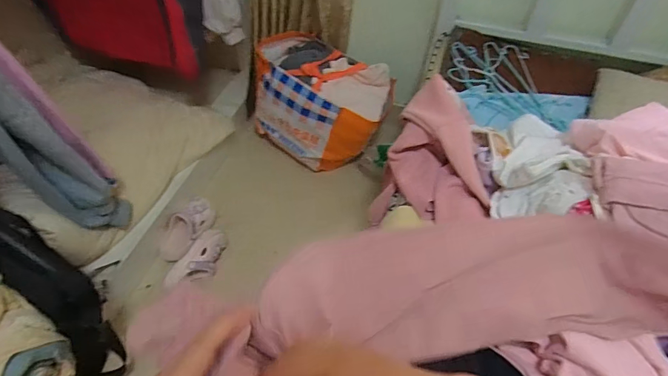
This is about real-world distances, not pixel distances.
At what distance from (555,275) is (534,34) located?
0.93 m

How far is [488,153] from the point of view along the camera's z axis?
0.77 meters

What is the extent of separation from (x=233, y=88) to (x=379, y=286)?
46.60 inches

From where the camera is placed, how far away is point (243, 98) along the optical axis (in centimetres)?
147.5

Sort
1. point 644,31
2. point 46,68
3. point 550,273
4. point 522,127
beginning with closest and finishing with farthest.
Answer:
point 550,273
point 522,127
point 644,31
point 46,68

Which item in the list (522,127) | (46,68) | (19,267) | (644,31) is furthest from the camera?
(46,68)

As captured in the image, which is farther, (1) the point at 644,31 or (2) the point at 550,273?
(1) the point at 644,31

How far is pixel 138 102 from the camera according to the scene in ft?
3.87

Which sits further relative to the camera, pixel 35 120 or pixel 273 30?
pixel 273 30

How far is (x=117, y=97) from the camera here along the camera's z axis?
3.731 ft

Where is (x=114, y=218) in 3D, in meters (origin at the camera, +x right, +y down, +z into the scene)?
(-0.560, 0.078, 1.025)

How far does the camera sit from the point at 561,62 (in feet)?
3.90

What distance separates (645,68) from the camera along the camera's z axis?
3.786ft

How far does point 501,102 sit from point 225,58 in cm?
97.5

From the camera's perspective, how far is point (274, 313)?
33.8 cm

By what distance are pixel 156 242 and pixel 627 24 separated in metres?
1.46

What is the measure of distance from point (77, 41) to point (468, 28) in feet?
3.93

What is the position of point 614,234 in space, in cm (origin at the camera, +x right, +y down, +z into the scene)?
(40.5, 6.7, 57.9)

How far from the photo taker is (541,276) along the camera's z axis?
1.587 ft

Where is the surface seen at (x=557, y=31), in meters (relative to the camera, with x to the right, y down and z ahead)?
(0.653, -0.458, 1.173)

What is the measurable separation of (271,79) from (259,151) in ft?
0.91

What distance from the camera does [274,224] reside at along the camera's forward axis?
1437mm

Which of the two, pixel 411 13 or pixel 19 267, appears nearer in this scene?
pixel 19 267
